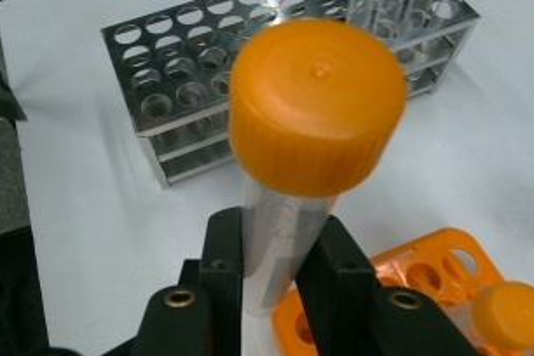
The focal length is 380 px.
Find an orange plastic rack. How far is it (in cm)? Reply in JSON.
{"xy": [440, 266], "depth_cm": 20.8}
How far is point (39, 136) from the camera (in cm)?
32.5
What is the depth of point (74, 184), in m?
0.302
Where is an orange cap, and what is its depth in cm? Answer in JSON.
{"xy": [513, 314], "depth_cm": 11.7}
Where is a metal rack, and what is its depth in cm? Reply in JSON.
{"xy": [173, 47], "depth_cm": 26.1}
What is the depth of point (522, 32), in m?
0.345
